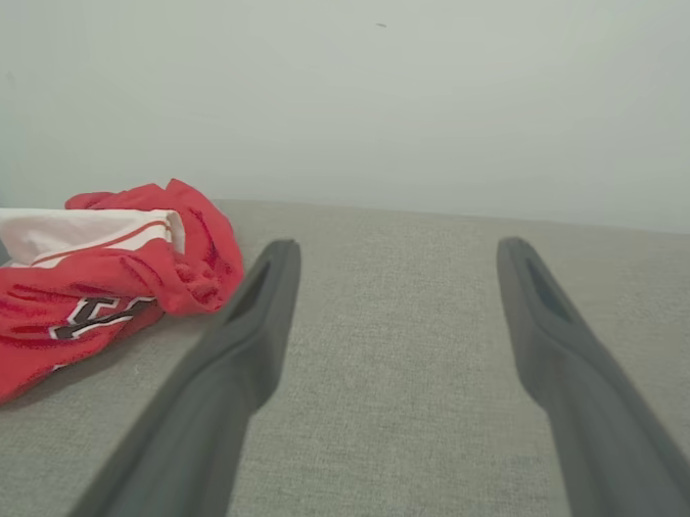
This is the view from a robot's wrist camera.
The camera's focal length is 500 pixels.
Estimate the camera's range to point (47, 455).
10.8 inches
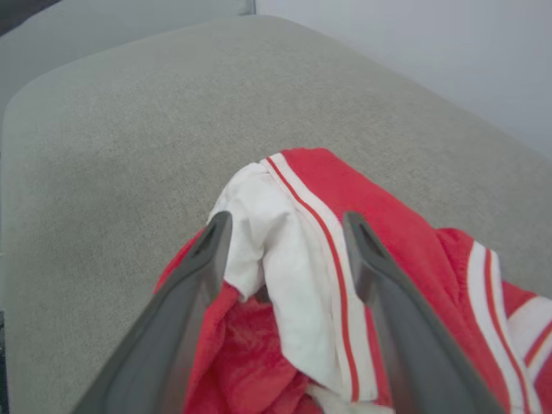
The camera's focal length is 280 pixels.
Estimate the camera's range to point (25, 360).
7.4 inches
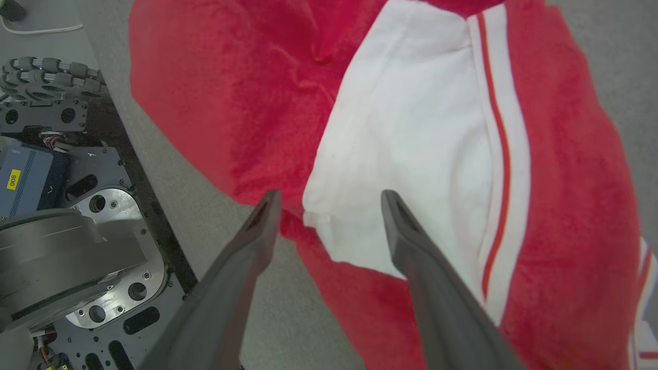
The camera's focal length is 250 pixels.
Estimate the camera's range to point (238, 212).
6.8 inches
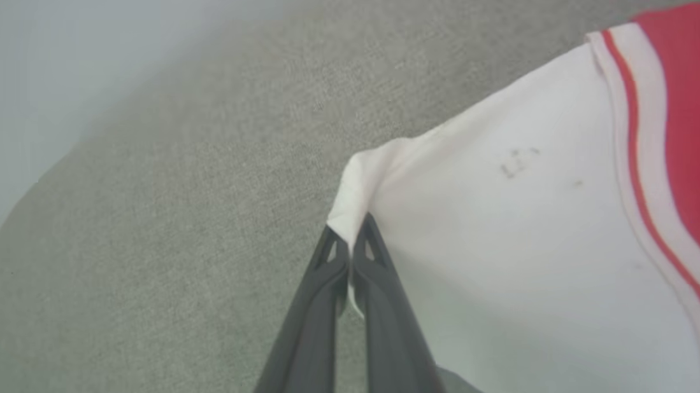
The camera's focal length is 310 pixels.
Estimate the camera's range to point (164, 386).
6.3 inches
